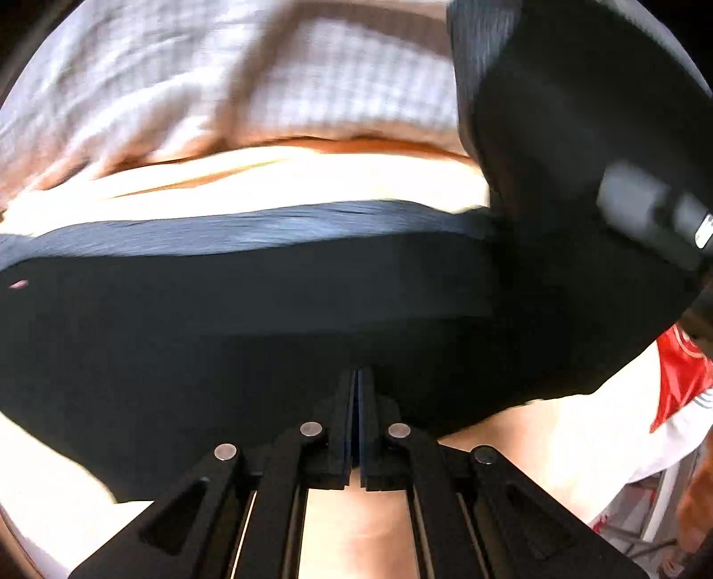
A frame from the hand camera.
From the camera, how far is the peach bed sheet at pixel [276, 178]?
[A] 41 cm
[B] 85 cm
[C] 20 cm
C
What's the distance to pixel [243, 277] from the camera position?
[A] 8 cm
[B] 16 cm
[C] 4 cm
B
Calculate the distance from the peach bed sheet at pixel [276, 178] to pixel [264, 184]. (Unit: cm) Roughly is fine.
1 cm
